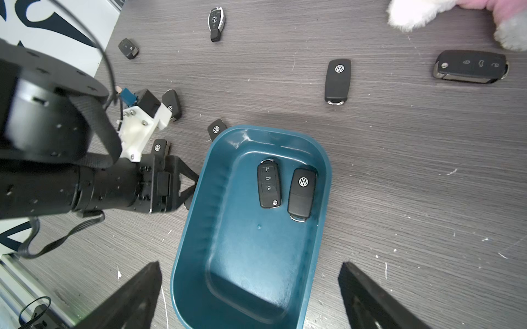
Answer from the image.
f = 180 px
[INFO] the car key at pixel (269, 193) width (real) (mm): 33
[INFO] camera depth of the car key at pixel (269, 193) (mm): 267
